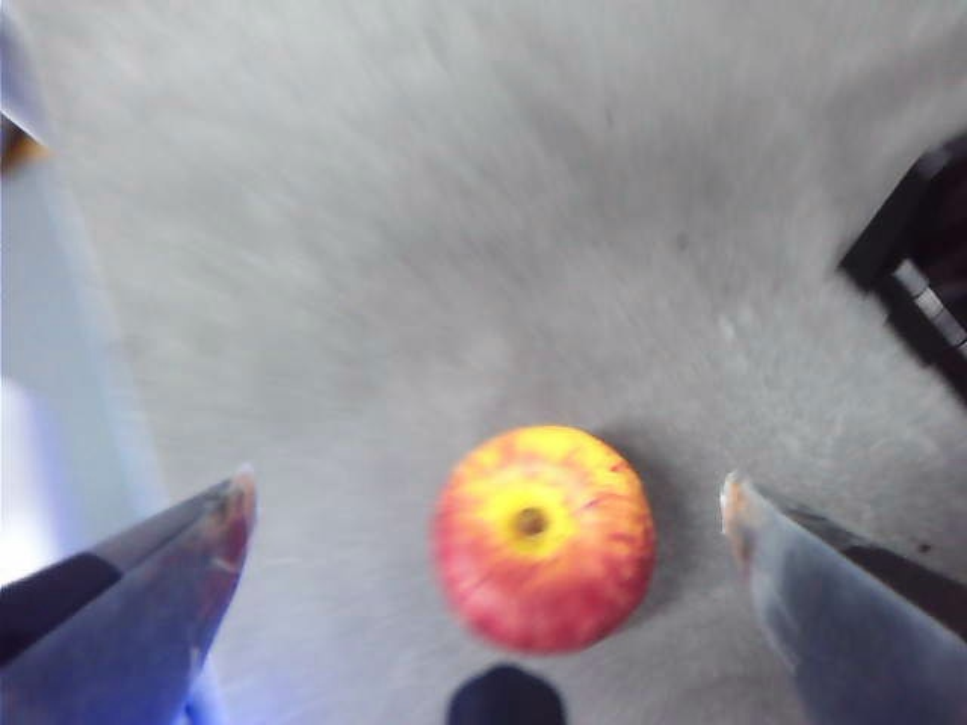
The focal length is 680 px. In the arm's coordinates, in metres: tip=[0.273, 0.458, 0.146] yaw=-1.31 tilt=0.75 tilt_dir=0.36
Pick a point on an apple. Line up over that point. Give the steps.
Apple: at (541, 521)
Going straight down, the gripper lands at: (513, 533)
Offset right in the picture ≈ 0.008 m
Offset up in the picture ≈ 0.003 m
Picture right, in the arm's axes = (cos(yaw), sin(yaw)) = (cos(-1.31), sin(-1.31)) = (0.258, -0.966)
Picture up, in the arm's axes = (-sin(yaw), cos(yaw)) = (0.966, 0.258)
Move = offset right × picture right + offset up × picture up = 0.008 × (0.258, -0.966) + 0.003 × (0.966, 0.258) = (0.005, -0.007) m
Target = tip + move = (0.273, 0.458) + (0.005, -0.007) = (0.278, 0.451) m
Length of the move = √(0.005² + (-0.007)²) = 0.009 m
Lined up before moving (within 0.02 m)? 0.009 < 0.02, so yes
